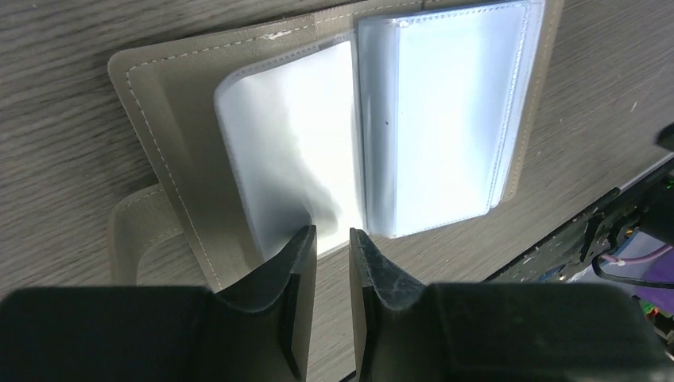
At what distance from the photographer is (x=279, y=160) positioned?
12.4cm

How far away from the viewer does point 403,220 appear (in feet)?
0.528

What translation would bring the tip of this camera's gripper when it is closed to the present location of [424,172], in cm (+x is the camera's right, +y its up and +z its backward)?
(4.2, 2.7, -0.2)

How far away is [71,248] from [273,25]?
94 millimetres

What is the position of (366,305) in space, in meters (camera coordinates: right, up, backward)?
(0.006, -0.025, -0.074)

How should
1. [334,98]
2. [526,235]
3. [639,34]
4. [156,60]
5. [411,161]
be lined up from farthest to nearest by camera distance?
[526,235]
[639,34]
[411,161]
[334,98]
[156,60]

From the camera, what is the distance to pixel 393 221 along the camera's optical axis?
0.525ft

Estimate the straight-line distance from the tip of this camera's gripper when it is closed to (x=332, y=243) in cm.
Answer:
1.2

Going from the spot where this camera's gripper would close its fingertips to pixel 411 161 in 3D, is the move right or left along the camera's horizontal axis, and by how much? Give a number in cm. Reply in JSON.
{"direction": "right", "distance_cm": 3.5}

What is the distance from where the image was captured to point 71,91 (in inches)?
3.48

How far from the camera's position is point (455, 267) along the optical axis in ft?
0.803

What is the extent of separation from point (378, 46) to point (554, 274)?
345 millimetres

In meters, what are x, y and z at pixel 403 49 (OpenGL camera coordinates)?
(0.023, 0.049, -0.118)

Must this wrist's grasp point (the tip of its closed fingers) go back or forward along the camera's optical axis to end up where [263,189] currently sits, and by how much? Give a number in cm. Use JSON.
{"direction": "back", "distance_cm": 2.3}

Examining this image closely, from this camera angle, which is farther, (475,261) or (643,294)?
(643,294)

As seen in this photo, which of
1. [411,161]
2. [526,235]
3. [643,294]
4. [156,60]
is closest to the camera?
[156,60]

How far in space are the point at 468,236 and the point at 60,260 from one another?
0.710 feet

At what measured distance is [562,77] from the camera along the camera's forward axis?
19.6 cm

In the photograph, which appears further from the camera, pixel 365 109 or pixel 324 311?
pixel 324 311

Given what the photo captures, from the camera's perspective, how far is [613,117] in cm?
25.6

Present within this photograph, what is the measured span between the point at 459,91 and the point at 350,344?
170 mm

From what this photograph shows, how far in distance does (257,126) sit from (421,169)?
0.074 meters

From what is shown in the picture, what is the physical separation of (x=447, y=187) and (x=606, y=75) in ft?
0.505

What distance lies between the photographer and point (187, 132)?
105 millimetres

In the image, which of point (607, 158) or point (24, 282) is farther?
point (607, 158)

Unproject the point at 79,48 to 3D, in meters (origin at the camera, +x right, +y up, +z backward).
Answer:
(-0.065, 0.036, -0.085)

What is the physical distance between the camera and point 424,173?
15.2cm
